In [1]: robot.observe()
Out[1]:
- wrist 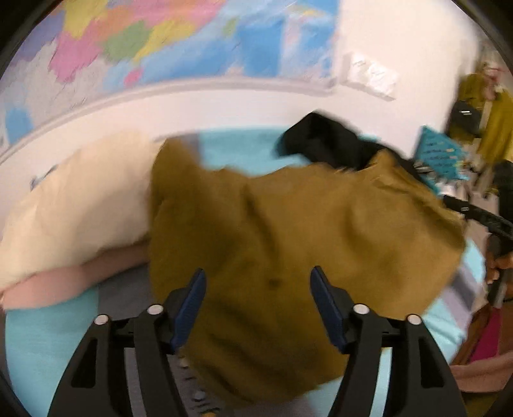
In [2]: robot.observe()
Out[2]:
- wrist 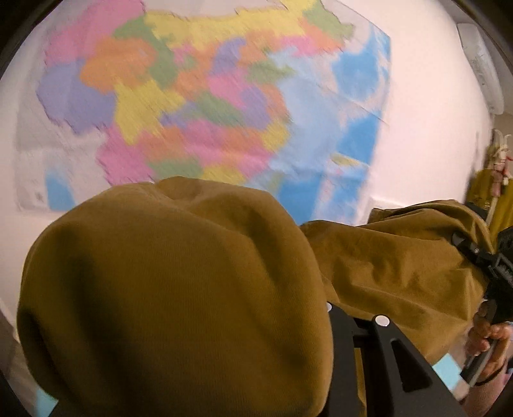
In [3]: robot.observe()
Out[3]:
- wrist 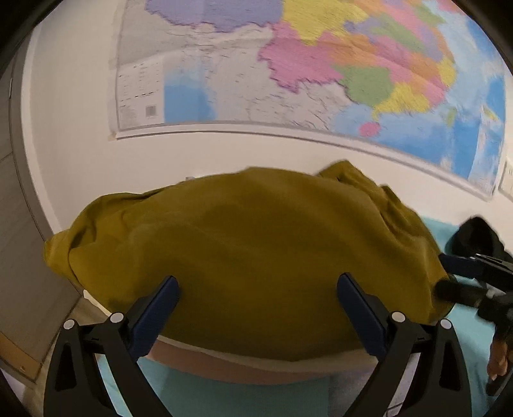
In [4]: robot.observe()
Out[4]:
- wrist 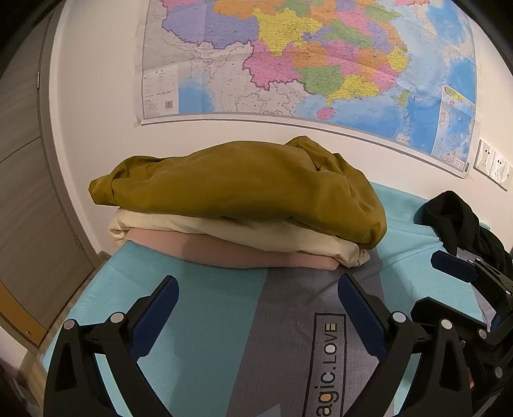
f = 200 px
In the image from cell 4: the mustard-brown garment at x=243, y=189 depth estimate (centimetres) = 23
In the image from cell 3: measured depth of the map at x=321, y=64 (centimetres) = 22
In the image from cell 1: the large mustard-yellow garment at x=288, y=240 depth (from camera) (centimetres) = 18
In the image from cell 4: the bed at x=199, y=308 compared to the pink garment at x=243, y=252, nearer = bed
